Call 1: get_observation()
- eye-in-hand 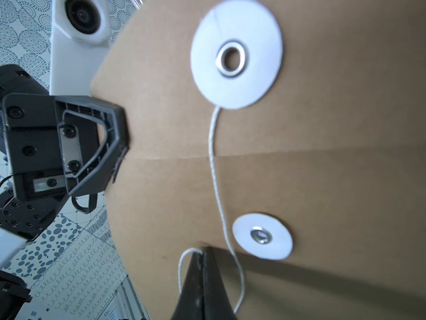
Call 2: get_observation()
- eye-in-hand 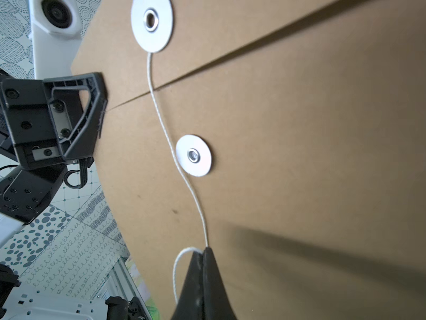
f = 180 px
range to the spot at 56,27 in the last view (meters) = 0.147
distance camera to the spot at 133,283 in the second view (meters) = 0.613
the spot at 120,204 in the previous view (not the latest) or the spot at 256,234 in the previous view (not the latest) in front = spot at 256,234 in the previous view (not the latest)
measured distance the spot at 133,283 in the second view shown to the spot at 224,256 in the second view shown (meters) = 0.671
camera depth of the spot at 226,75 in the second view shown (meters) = 0.070
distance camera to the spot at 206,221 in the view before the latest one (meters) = 0.078
